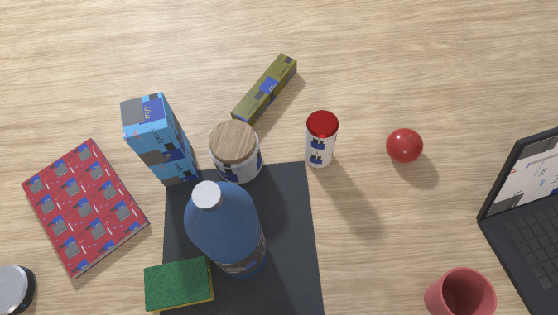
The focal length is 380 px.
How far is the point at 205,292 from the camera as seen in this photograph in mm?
615

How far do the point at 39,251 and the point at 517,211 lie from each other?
85.2cm

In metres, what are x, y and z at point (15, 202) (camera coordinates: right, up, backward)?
(-0.514, -0.087, -0.726)

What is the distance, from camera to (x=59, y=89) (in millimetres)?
835

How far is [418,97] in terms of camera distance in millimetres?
792

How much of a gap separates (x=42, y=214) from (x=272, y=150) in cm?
44.6

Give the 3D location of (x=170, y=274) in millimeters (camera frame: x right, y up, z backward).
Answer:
(-180, -193, -628)

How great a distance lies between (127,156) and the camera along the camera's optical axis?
2.491 feet

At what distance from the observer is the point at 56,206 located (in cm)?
70.1

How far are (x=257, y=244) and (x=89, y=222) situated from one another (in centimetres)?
35.6

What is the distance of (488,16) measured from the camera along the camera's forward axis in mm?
875

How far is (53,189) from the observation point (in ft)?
2.34

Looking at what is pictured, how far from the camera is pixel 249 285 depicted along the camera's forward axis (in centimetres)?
64.9

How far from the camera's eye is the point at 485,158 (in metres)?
0.73

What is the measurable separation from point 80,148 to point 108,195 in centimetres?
12.7

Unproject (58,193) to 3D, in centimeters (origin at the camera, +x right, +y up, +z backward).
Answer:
(-41.9, -6.9, -71.1)

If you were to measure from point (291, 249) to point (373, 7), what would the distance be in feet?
1.97
